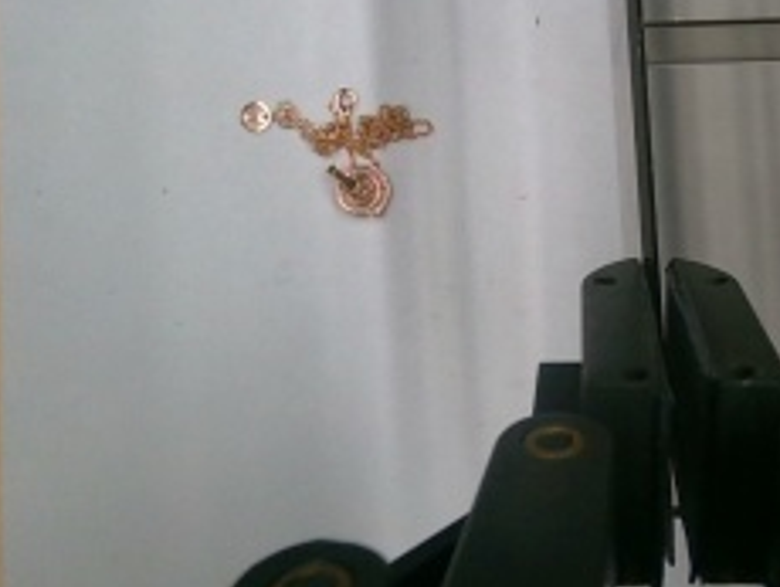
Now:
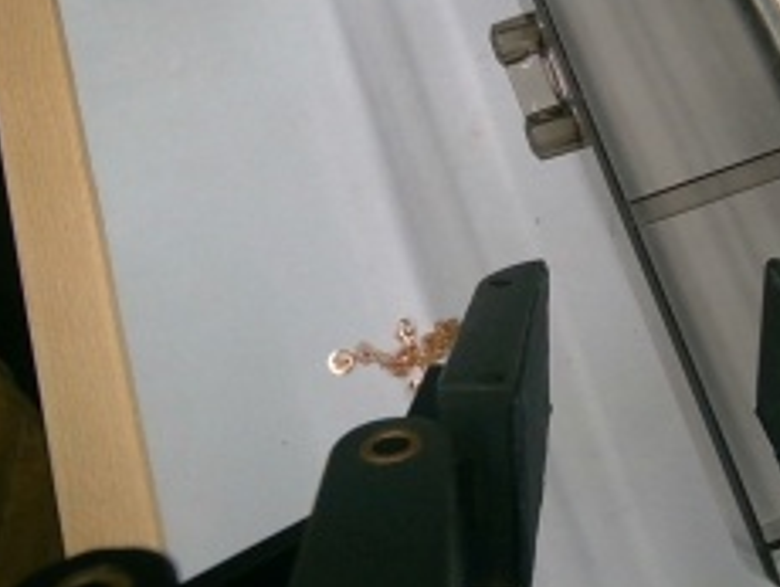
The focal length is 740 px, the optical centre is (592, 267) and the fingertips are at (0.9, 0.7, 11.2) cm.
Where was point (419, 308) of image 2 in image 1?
[365, 81]
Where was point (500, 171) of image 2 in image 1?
out of view
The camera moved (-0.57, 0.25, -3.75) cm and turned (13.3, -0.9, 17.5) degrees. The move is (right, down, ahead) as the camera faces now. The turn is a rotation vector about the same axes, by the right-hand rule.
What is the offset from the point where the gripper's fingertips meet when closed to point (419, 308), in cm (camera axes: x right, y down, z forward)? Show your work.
In image 1: (365, 81)
Lens distortion: small
Corrected for the turn = (365, 81) rotated by (-13.3, 0.9, -17.5) degrees = (363, 327)
Disparity in x = 363 - 419 = -56 px
Pixels from centre = 363 - 592 = -229 px
Depth = (focal length × move right - pixels from centre × move ahead) / disparity = (740 × (-0.57) - (-229) × (-3.75)) / (-56) = (-421.8 - 858.75) / (-56) = -1280.55 / (-56) = 22.9 cm
Right of the camera = (x - centre x) × depth / focal length = (419 - 592) × 22.9 / 740 = -5.4 cm
Down from the camera = (y - centre y) × depth / focal length = (308 - 267) × 22.9 / 740 = 1.3 cm
From the fingertips = (right, down, depth) - fingertips = (-5.4, 1.3, 22.9) - (0.9, 0.7, 11.2) = (-6.3, 0.6, 11.7) cm
Between the fingers? no
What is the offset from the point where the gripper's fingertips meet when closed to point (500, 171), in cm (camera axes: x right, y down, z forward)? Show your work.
In image 1: out of view, so can't triangulate
Estimated depth ≈ 24.2 cm
Right of the camera = (x - centre x) × depth / focal length = (500 - 592) × 24.2 / 740 = -3.0 cm
Down from the camera = (y - centre y) × depth / focal length = (171 - 267) × 24.2 / 740 = -3.1 cm
From the fingertips = (right, down, depth) - fingertips = (-3.0, -3.1, 24.2) - (0.9, 0.7, 11.2) = (-3.9, -3.8, 13.0) cm
Between the fingers? no
